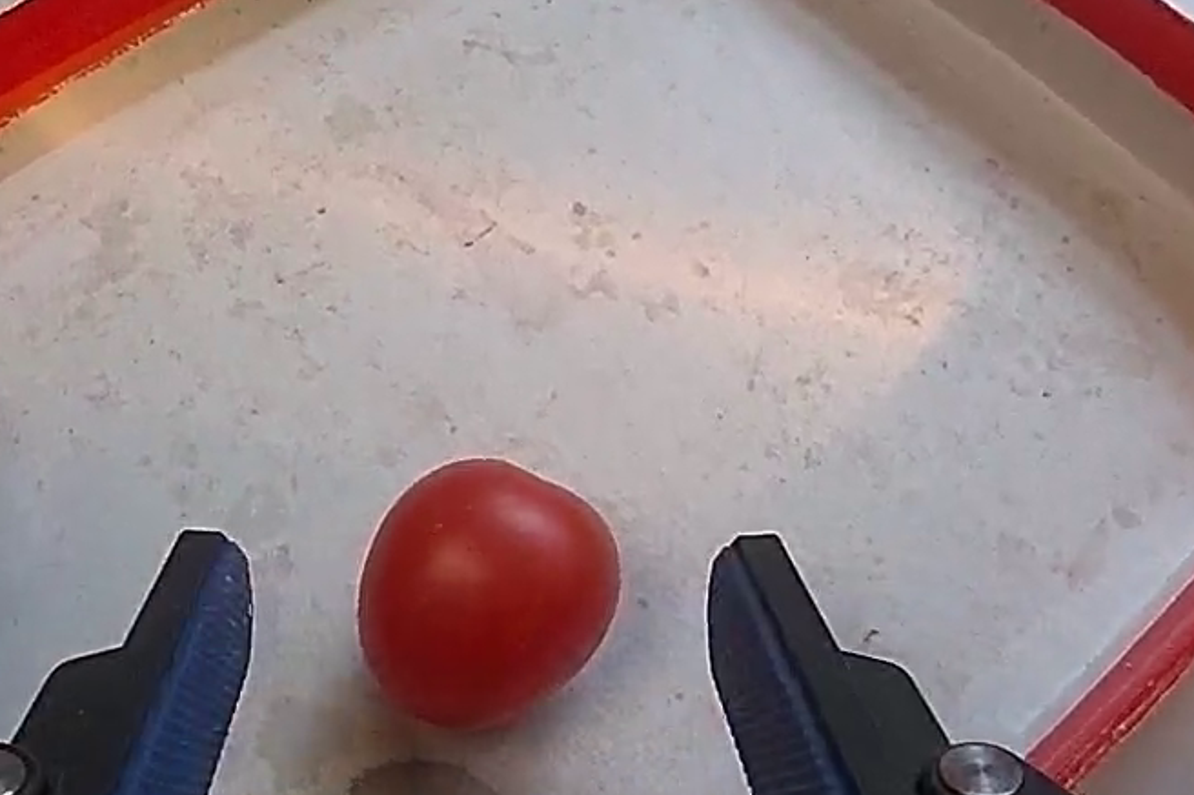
The red tomato at (x=488, y=581) and the red-rimmed white tray: which one is nearer to the camera? -> the red tomato
Can the hand, opened 10 millimeters, get around the red tomato at (x=488, y=581)? -> no
How long would a straight line from the red tomato at (x=488, y=581) to the red-rimmed white tray at (x=628, y=122) be? -> ~100 millimeters
